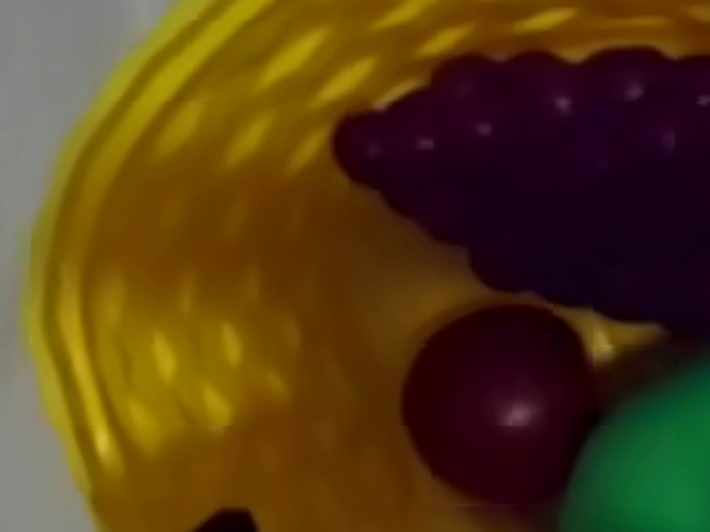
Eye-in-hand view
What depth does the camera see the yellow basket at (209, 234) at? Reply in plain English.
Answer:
The depth of the yellow basket at (209, 234) is 226 millimeters.
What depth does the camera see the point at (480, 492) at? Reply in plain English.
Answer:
The depth of the point at (480, 492) is 232 millimeters.
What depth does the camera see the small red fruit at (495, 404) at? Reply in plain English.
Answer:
The depth of the small red fruit at (495, 404) is 225 millimeters.
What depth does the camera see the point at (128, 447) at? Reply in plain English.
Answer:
The depth of the point at (128, 447) is 201 millimeters.
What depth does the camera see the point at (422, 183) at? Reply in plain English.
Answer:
The depth of the point at (422, 183) is 230 millimeters.
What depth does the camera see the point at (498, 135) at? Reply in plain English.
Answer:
The depth of the point at (498, 135) is 223 millimeters.
